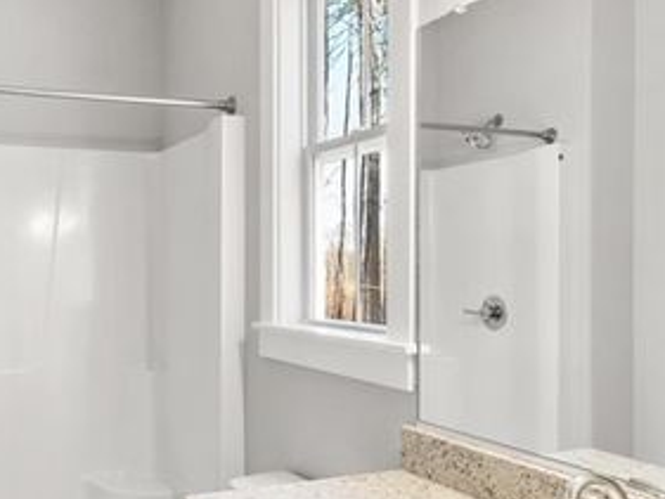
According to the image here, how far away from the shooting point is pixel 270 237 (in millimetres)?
2124

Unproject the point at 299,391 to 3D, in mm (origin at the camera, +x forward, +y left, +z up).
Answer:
(2011, 101, -404)

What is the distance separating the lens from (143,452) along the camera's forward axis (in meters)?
2.81

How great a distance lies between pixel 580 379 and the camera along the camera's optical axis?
1.29 meters

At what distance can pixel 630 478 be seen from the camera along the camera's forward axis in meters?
1.19

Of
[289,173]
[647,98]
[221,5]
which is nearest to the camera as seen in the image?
[647,98]

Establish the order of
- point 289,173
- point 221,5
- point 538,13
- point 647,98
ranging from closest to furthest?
point 647,98, point 538,13, point 289,173, point 221,5

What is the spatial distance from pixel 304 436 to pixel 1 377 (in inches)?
53.4

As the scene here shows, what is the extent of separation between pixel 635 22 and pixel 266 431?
1439 mm

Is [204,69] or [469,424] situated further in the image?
[204,69]

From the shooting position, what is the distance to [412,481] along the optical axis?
5.01 feet

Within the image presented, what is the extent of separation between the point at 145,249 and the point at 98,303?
0.30m

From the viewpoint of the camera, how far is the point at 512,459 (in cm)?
137

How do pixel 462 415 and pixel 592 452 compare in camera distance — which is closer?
pixel 592 452

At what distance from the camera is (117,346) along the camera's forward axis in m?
2.82

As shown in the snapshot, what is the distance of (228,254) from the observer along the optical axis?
228cm

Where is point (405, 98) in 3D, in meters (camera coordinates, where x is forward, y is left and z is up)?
(1.67, -0.14, 0.32)

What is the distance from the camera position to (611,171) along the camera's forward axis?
126 centimetres

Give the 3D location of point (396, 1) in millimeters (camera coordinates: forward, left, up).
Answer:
(1701, -122, 542)

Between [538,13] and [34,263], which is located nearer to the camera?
[538,13]

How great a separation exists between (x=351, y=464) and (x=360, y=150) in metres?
0.83

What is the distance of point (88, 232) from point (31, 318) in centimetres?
42

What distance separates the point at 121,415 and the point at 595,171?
2148mm
